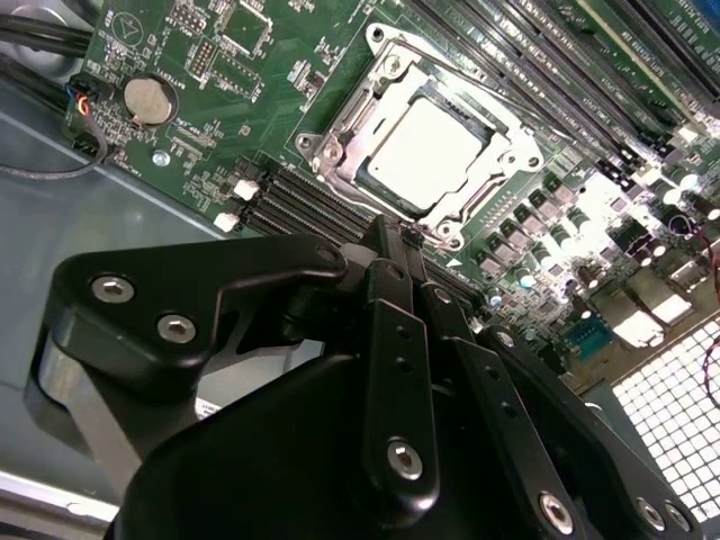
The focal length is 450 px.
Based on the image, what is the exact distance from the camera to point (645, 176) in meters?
0.197

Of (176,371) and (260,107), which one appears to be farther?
(260,107)

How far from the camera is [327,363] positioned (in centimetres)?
8.6

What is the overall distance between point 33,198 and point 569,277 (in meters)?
0.261

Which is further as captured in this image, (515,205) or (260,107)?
(515,205)

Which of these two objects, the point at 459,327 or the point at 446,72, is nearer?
the point at 459,327

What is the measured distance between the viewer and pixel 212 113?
0.200 metres

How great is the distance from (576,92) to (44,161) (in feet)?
0.768

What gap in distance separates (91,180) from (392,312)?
171 millimetres

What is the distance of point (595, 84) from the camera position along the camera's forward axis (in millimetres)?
191

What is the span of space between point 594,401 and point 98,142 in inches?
11.30

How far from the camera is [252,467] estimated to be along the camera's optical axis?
61 mm

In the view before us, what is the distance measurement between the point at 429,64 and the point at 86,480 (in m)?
0.186

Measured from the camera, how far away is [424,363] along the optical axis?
8.7cm

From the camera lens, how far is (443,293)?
0.421 ft

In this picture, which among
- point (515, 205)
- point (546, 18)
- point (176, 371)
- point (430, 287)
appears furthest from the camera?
point (515, 205)

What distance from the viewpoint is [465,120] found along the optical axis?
199 mm

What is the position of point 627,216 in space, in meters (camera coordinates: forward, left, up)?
(0.230, -0.140, 0.027)

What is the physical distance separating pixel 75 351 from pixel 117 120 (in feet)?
0.554

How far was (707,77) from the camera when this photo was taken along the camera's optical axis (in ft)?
0.604

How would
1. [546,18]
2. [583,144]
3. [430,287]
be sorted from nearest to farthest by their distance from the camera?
[430,287] < [546,18] < [583,144]

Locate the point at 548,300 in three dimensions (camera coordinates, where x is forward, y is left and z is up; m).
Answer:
(0.260, -0.111, -0.019)

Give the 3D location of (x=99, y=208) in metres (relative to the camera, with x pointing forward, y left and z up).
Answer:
(0.191, 0.112, 0.026)
